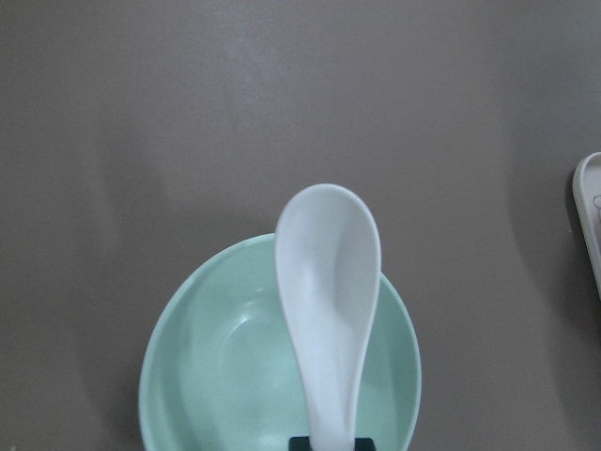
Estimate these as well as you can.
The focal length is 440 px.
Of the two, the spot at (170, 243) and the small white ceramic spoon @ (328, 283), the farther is the spot at (170, 243).
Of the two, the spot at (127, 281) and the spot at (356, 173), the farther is the spot at (356, 173).
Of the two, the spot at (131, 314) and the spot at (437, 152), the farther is the spot at (437, 152).
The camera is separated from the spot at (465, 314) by 30.8 cm.
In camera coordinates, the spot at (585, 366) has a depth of 33.9 cm.
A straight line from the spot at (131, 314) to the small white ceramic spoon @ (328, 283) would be 12.6 cm long.
